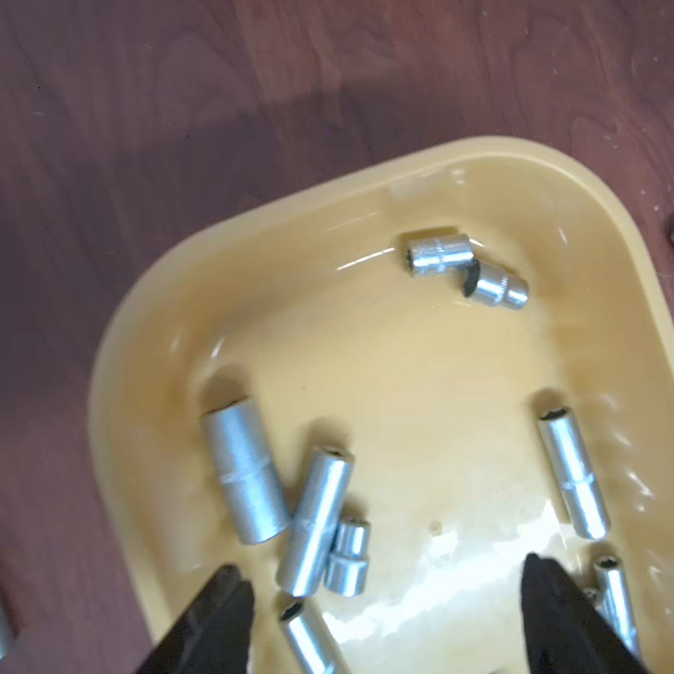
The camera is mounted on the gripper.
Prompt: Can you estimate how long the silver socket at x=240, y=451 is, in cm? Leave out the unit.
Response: 4.7

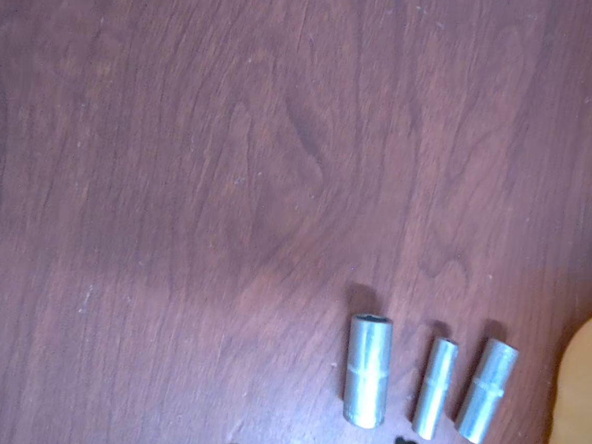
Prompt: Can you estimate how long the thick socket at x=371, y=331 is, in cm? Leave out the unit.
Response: 4.9

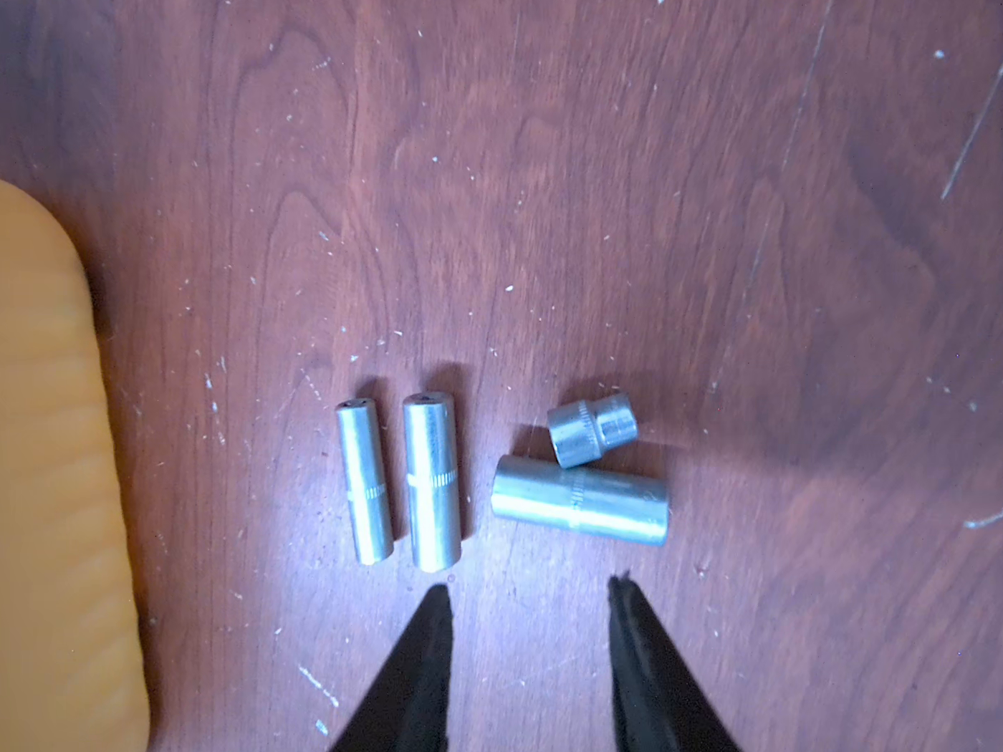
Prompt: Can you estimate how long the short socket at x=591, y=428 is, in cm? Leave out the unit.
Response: 2.2

